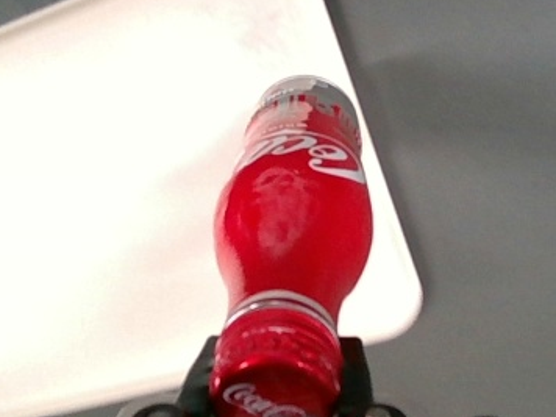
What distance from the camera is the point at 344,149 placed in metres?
0.20

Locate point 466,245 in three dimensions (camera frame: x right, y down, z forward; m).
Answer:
(0.118, 0.023, 0.373)

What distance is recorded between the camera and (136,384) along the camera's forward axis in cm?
45.6

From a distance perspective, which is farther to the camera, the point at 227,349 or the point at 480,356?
the point at 480,356

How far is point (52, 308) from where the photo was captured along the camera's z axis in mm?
444

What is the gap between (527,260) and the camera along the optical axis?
36.9 centimetres

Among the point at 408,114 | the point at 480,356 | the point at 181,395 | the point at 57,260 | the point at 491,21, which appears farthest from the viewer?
the point at 57,260

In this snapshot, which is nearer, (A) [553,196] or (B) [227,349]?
(B) [227,349]

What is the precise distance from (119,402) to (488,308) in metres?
0.28

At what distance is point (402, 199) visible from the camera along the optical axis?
36.9 cm

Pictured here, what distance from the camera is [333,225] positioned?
0.17 m

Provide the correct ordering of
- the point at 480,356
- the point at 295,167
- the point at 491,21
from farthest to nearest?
the point at 480,356 > the point at 491,21 > the point at 295,167

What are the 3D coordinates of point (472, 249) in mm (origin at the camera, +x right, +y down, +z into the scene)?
(122, 25, 373)

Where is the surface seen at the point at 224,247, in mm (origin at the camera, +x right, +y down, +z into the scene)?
(-15, 11, 172)

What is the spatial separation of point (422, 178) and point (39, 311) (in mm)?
286

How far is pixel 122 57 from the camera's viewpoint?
0.37 metres

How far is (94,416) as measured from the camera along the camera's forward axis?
0.48 metres

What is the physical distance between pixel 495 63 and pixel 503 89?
0.053ft

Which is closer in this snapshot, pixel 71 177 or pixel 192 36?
pixel 192 36

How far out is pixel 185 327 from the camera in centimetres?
43.0

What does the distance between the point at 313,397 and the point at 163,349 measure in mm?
335

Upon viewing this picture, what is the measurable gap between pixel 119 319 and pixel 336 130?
0.905 feet

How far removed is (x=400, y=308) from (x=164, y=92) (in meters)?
0.20
